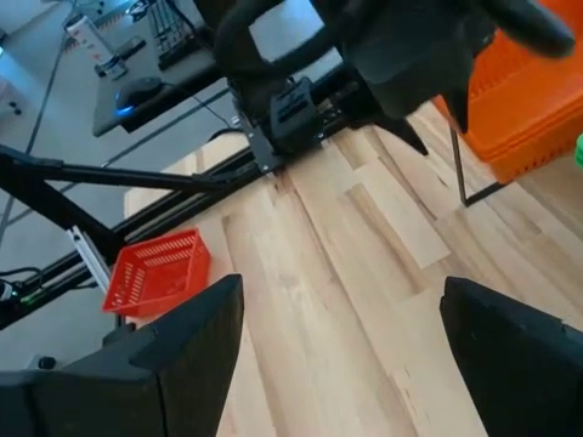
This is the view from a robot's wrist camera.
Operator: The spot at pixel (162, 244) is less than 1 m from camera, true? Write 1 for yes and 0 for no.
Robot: 1
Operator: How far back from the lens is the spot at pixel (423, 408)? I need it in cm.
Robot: approximately 38.4 cm
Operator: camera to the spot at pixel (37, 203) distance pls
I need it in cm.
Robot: approximately 60.6 cm
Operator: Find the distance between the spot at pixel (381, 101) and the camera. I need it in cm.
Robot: approximately 19.9 cm
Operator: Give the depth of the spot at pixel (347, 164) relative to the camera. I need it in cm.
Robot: approximately 63.0 cm
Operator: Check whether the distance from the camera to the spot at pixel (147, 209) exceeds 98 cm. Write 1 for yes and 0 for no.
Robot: 0
